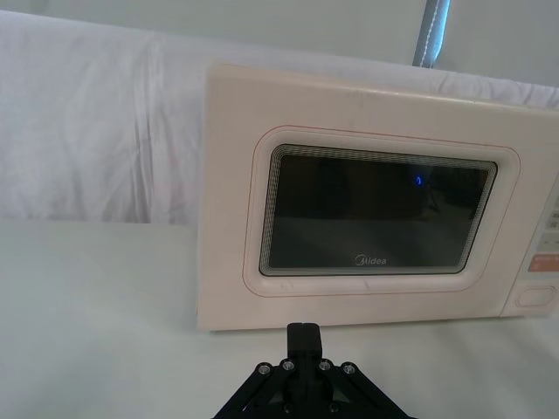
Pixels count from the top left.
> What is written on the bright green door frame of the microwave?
The door frame is cream, not green.
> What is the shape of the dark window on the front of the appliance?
The dark window is roughly rectangular.
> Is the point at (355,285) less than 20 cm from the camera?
no
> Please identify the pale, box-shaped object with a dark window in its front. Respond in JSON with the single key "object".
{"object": "microwave oven"}
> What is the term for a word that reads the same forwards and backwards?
Such a word is called a palindrome.
